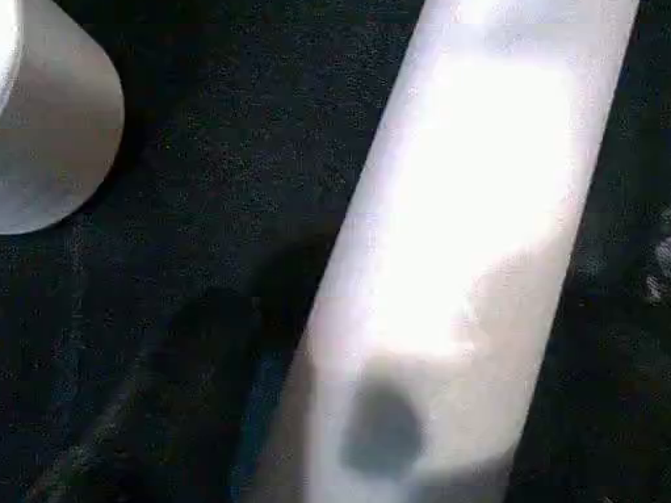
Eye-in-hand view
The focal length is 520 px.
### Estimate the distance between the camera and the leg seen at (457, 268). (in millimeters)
Along the camera's viewing axis, the leg seen at (457, 268) is 74mm out.

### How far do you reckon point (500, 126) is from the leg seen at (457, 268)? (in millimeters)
Taking depth into account, point (500, 126) and the leg seen at (457, 268) are 23mm apart.

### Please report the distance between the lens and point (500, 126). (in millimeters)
Point (500, 126) appears at a camera distance of 77mm.

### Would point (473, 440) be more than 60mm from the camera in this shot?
Yes

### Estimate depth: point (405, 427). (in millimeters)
In this image, the depth of point (405, 427) is roughly 73mm.

